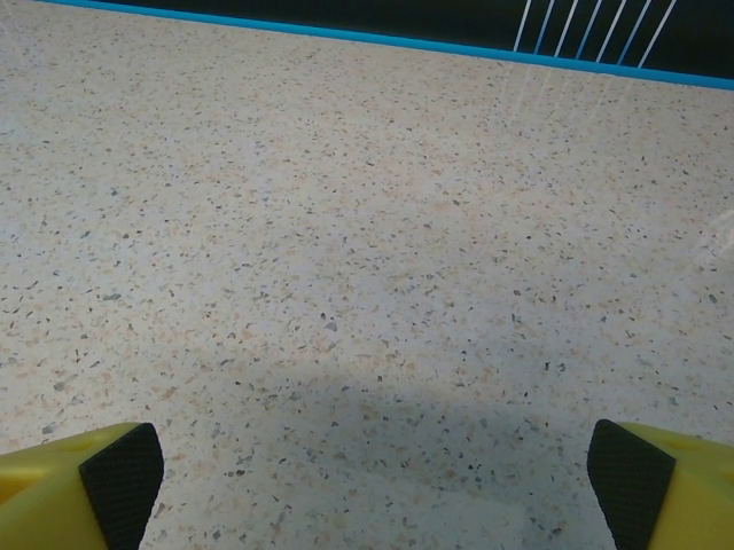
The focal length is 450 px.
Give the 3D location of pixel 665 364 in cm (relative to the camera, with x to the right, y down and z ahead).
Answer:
(13.2, 3.8, 19.7)

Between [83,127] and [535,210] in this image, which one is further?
[83,127]

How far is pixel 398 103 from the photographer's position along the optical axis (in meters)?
0.318

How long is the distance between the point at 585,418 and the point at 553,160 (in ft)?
0.564

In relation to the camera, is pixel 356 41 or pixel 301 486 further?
pixel 356 41

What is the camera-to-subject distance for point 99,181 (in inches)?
9.90

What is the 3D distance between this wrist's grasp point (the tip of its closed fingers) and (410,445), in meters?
0.083

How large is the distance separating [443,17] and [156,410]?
14.95 inches

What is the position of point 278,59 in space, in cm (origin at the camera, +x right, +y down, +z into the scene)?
(-7.1, -17.4, 35.1)

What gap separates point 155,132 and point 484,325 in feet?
0.766

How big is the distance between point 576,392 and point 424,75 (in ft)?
0.866

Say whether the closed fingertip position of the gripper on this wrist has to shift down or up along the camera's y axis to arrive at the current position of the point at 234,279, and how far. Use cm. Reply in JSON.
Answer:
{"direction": "up", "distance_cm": 3.5}

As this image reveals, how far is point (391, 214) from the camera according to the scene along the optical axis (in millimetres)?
246

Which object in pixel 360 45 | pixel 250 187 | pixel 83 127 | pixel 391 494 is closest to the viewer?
pixel 391 494

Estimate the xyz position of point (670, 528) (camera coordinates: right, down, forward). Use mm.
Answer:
(47, 39, 69)

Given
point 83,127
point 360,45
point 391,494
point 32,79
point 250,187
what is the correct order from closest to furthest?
point 391,494 < point 250,187 < point 83,127 < point 32,79 < point 360,45

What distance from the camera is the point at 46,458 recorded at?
2.87 inches

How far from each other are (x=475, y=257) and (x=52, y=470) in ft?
0.644

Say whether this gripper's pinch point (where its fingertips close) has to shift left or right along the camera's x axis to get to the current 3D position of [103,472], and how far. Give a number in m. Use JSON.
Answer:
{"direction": "left", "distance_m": 0.046}

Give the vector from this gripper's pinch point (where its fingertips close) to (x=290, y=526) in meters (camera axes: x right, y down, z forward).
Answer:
(-0.028, 0.049, 0.057)

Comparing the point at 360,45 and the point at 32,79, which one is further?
the point at 360,45

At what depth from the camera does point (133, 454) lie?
83 millimetres

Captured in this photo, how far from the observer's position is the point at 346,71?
34.3 cm

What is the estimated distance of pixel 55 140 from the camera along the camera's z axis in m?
0.273

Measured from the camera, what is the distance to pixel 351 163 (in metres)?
0.273

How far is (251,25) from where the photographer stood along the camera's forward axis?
39.2 centimetres

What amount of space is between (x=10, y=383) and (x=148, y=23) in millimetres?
332
